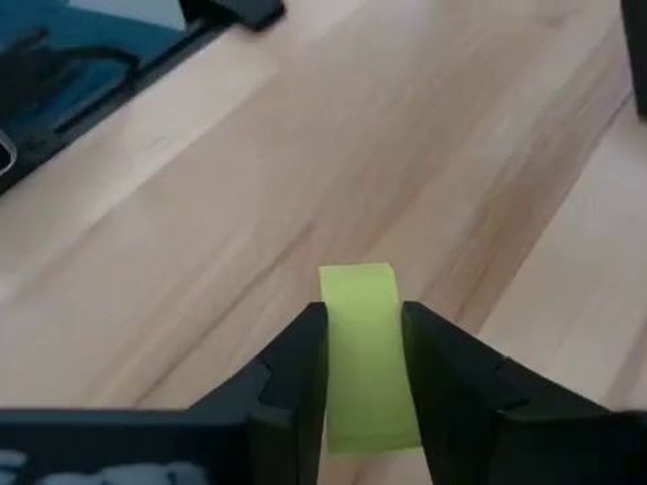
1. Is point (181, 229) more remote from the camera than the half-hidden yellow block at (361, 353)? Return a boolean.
True
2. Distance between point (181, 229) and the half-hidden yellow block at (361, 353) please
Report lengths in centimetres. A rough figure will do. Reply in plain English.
Point (181, 229) and the half-hidden yellow block at (361, 353) are 10 cm apart.
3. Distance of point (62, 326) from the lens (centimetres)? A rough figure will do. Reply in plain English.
Measured from the camera, point (62, 326) is 15 cm away.
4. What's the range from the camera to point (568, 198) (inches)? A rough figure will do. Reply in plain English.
Point (568, 198) sits 7 in from the camera.
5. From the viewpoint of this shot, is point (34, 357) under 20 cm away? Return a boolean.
True
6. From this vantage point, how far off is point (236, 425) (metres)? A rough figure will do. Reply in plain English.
Seen from the camera, point (236, 425) lies at a depth of 0.03 m.
